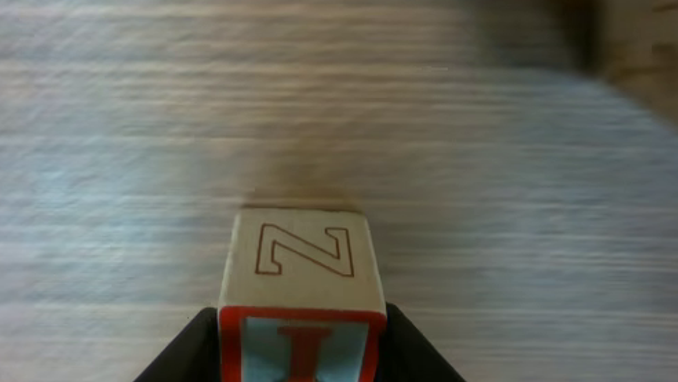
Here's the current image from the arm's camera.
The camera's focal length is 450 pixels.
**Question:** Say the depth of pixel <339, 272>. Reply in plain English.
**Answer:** Around 3.5 inches.

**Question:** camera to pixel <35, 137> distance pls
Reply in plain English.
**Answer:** It's about 3.5 inches away.

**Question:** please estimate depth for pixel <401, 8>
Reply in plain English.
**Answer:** Around 3.2 inches.

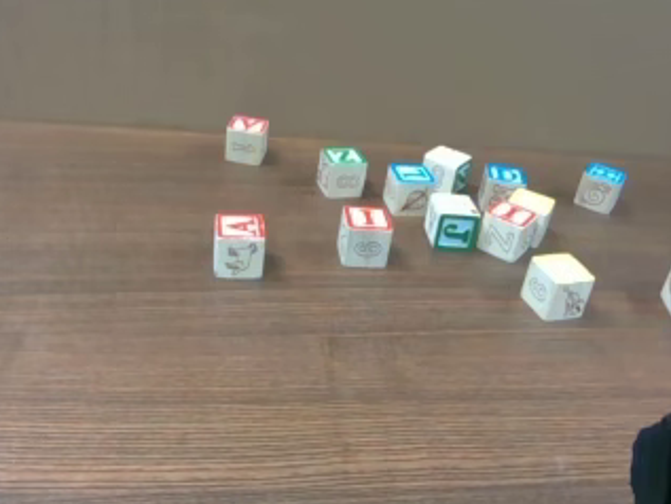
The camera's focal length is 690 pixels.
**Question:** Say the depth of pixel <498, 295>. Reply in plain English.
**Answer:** Around 17.9 inches.

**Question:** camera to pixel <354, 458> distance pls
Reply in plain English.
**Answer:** It's about 12.7 inches away.

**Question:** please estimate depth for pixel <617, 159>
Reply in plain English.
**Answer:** Around 27.0 inches.

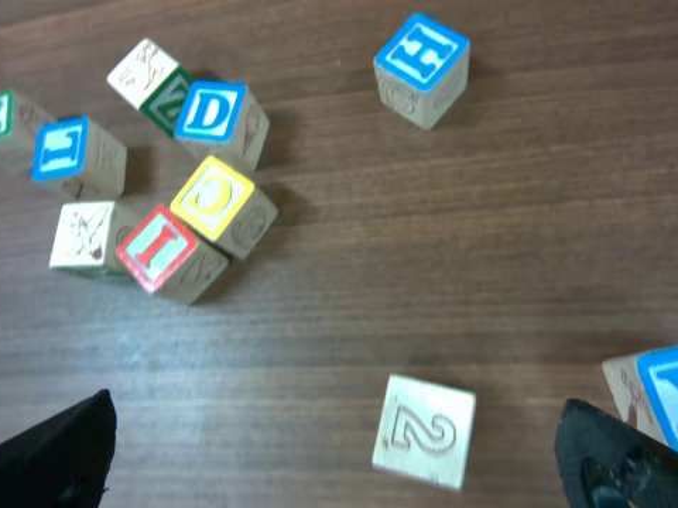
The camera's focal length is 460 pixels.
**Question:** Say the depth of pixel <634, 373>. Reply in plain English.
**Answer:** Around 5.7 inches.

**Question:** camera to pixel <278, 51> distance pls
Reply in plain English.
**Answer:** It's about 9.8 inches away.

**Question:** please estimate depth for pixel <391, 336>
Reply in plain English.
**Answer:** Around 7.6 inches.

